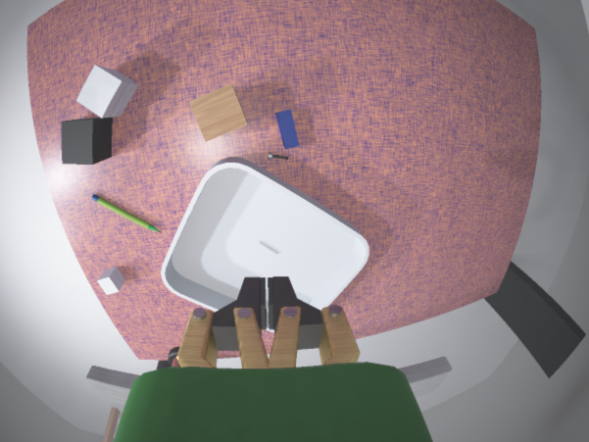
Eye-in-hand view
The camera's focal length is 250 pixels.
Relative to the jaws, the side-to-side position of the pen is twenty-two centimetres left.
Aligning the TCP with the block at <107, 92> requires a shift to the left.
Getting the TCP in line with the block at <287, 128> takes three centimetres right and six centimetres up.
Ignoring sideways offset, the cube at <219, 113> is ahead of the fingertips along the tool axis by twenty-one centimetres.
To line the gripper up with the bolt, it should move two centimetres right and two centimetres up.
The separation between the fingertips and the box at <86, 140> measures thirty-two centimetres.
